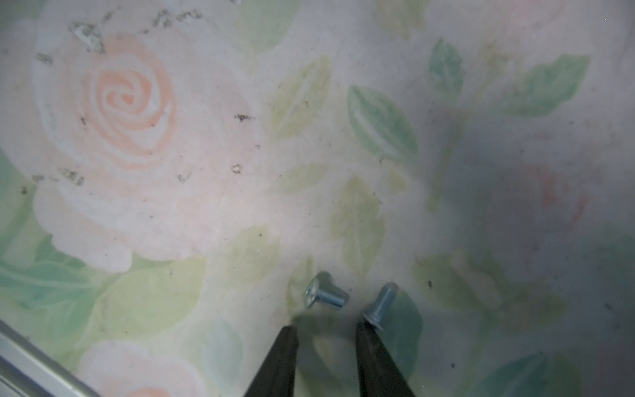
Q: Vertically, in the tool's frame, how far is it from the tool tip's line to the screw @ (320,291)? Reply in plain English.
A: Shift 13 mm up to line up.
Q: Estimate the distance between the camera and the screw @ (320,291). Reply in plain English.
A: 97 mm, roughly.
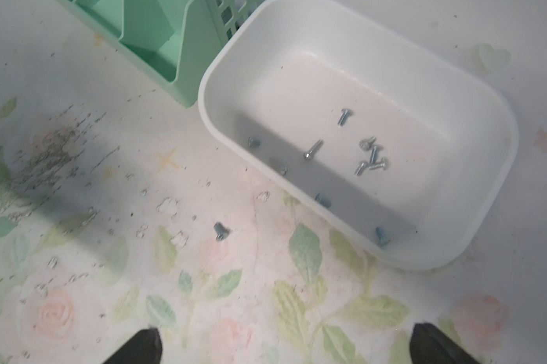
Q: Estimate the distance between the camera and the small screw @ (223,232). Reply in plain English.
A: 269 mm, roughly.
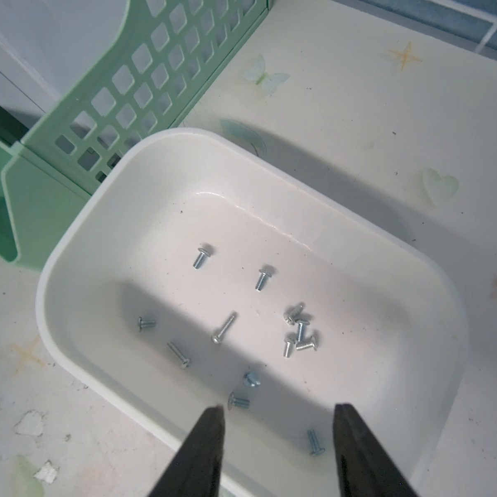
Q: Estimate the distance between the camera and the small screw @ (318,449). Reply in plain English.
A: 212 mm, roughly.
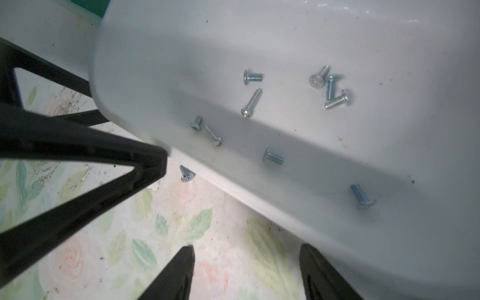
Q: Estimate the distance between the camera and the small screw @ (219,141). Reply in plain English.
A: 144 mm, roughly.
